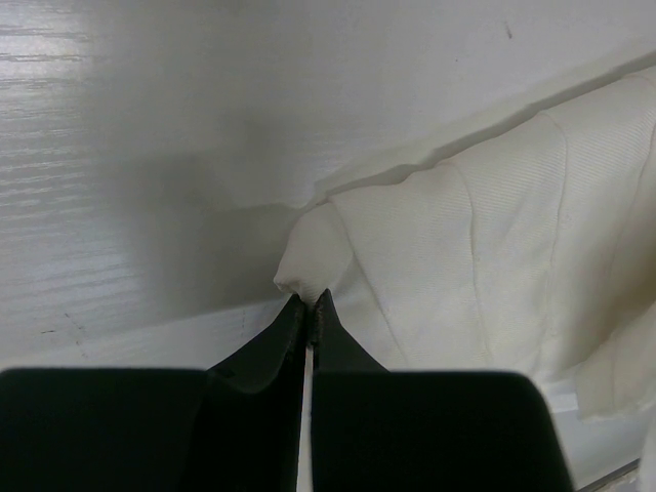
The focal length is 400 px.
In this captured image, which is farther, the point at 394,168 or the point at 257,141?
the point at 394,168

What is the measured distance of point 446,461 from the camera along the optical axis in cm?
2.9

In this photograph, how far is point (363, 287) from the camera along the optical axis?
160 mm

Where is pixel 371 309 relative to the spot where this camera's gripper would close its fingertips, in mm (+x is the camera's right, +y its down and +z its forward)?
(24, 8, 18)

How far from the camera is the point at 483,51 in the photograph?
5.34 inches

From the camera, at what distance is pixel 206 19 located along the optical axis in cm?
10.2

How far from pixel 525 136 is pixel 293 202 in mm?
95

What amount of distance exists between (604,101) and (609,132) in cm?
1.3

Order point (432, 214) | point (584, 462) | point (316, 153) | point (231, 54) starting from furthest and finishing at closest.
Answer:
1. point (584, 462)
2. point (432, 214)
3. point (316, 153)
4. point (231, 54)

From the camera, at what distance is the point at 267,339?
96mm

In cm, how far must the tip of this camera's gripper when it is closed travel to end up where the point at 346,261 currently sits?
1.8

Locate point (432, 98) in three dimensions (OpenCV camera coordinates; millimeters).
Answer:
(35, -51, 137)

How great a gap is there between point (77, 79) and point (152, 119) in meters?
0.019

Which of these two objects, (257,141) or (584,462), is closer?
(257,141)

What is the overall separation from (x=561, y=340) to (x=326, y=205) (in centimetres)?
18.0

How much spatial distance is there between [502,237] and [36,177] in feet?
0.545

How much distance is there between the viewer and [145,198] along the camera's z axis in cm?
11.6

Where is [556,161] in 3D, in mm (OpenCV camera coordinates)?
(92, -36, 161)

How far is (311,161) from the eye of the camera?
0.428 feet

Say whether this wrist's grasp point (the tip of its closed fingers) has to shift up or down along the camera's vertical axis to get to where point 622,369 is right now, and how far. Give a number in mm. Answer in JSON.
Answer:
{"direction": "down", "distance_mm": 56}

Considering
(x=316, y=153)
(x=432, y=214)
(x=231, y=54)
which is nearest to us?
(x=231, y=54)

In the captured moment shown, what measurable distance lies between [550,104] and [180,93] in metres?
0.138

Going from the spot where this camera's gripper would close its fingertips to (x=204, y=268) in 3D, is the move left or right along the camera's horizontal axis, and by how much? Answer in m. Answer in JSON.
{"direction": "left", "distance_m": 0.035}

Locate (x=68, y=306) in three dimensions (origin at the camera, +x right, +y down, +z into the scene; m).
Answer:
(-0.080, 0.018, 0.123)

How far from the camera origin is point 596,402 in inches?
9.96

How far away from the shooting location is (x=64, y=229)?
0.112 m
